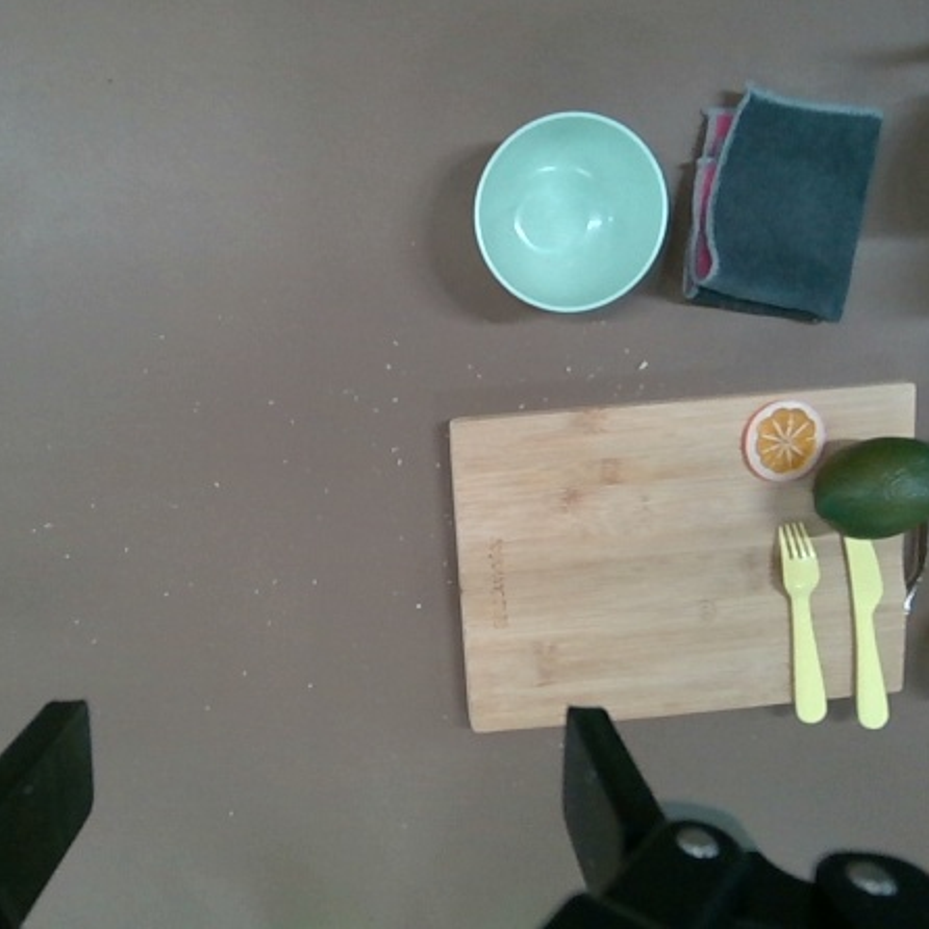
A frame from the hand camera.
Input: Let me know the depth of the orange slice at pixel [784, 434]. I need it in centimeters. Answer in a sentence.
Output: From where the picture was taken, the orange slice at pixel [784, 434] is about 56.2 centimeters away.
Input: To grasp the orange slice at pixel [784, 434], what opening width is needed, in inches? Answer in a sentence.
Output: Width-wise, the orange slice at pixel [784, 434] comes in at 2.2 inches.
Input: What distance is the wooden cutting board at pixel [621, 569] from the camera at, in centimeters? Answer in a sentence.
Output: In this image, the depth of the wooden cutting board at pixel [621, 569] is roughly 58.1 centimeters.
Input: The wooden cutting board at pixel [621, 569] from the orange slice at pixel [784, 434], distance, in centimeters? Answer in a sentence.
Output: The 3D distance between the wooden cutting board at pixel [621, 569] and the orange slice at pixel [784, 434] comes to 14.7 centimeters.
